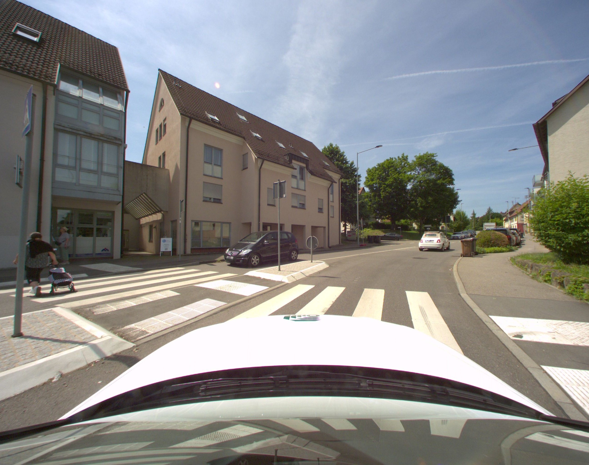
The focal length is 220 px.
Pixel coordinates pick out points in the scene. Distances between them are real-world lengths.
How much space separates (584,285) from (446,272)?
3537 millimetres

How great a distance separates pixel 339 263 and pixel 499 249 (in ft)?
33.1

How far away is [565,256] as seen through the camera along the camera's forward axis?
6.81 metres

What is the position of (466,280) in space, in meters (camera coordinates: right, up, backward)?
(4.75, -1.38, -6.22)

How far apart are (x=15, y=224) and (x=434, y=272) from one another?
15979mm

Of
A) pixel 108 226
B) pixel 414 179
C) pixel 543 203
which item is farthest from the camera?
pixel 414 179

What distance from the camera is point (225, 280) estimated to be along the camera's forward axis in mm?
6658

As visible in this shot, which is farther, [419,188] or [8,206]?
[419,188]

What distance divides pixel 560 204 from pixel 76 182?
18423 millimetres

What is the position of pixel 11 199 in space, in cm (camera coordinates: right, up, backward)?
(-1108, 122, -851)

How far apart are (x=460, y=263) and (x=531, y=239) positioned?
2.32 m

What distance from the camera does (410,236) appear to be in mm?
45890

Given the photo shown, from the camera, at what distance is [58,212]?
1081 centimetres

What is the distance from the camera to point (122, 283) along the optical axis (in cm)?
643

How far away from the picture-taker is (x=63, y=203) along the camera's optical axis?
10.7 m

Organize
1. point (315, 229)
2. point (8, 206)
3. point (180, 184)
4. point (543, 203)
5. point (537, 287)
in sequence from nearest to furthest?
point (537, 287), point (543, 203), point (8, 206), point (180, 184), point (315, 229)

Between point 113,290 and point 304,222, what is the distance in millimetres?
15722

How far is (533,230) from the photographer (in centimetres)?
755

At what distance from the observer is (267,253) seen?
32.7 ft

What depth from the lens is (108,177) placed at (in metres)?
10.8

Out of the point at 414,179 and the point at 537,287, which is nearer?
the point at 537,287

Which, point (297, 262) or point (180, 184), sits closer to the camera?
point (297, 262)

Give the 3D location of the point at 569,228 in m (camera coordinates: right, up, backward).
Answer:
(7.96, 0.09, -6.47)
